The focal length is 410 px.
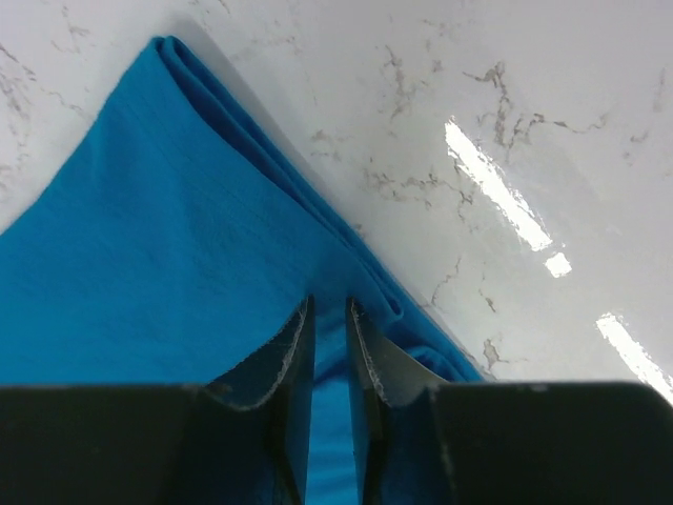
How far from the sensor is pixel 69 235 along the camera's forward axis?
155 millimetres

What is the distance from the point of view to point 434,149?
0.130 metres

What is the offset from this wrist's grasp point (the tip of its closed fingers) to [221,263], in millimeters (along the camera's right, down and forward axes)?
(-40, -17, 5)

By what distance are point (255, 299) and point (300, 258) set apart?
0.026m

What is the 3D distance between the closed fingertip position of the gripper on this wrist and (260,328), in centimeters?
3.3

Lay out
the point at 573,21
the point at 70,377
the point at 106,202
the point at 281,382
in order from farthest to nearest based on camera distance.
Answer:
1. the point at 70,377
2. the point at 106,202
3. the point at 573,21
4. the point at 281,382

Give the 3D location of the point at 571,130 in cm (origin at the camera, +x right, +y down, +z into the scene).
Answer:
(7.1, -3.7, 12.3)

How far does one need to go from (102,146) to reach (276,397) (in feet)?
0.378

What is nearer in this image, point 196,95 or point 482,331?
point 196,95

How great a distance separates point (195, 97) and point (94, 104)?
4.0 cm

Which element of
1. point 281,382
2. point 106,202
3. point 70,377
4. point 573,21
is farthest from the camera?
point 70,377

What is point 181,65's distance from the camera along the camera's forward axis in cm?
12.4

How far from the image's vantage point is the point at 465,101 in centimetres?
12.3

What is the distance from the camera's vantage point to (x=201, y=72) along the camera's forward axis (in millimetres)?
127

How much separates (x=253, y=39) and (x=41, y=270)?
0.124 m

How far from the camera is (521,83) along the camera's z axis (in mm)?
119

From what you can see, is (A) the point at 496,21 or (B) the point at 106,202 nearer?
(A) the point at 496,21

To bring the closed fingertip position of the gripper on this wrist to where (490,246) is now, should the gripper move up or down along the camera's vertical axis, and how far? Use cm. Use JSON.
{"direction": "up", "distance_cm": 2.3}

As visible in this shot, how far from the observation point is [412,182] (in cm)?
13.5

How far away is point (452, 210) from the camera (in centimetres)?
13.7

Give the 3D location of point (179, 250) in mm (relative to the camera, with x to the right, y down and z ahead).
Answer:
(-58, -1, 153)

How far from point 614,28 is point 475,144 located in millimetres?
46

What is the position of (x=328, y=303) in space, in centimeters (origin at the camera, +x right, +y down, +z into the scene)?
(-0.2, 1.9, 15.4)

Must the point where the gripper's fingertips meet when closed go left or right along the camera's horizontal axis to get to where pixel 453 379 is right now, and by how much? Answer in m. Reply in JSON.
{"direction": "right", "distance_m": 0.047}

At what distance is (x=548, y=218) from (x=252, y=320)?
0.371 feet

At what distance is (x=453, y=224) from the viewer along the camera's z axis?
139 mm

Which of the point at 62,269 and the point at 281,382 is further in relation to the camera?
the point at 62,269
